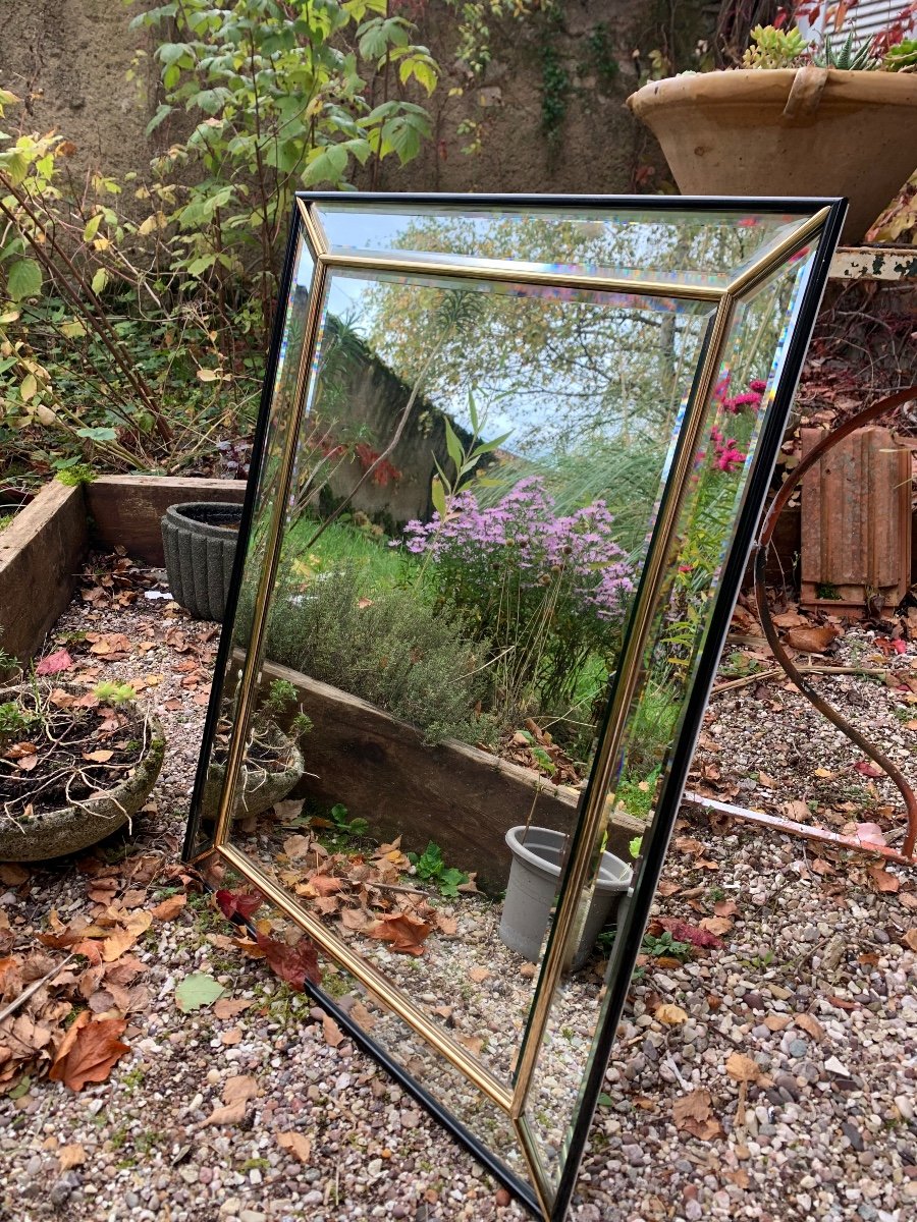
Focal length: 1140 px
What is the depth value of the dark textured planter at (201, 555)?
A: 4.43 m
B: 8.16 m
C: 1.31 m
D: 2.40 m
D
